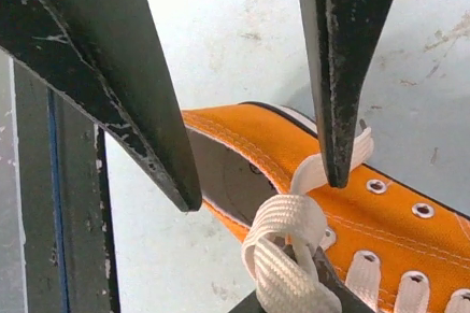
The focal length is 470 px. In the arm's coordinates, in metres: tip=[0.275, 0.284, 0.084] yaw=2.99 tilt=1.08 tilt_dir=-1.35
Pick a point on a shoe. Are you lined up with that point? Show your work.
Shoe: at (459, 280)
Going straight down, the gripper lands at: (337, 252)
Gap right in the image ~ 0.040 m
Gap up in the image ~ -0.009 m
Image right, in the arm's axes = (cos(yaw), sin(yaw)) = (cos(2.99), sin(2.99)) = (-0.989, 0.151)
Image up, in the arm's axes = (-sin(yaw), cos(yaw)) = (-0.151, -0.989)
Move = gap right * image right + gap up * image up = 0.040 * (-0.989, 0.151) + (-0.009) * (-0.151, -0.989) = (-0.038, 0.015) m
New position = tip + move = (0.275, 0.284) + (-0.038, 0.015) = (0.237, 0.299) m
Length of the move = sqrt((-0.038)**2 + 0.015**2) = 0.041 m
Lined up (within 0.02 m)? 0.041 >= 0.02, so no
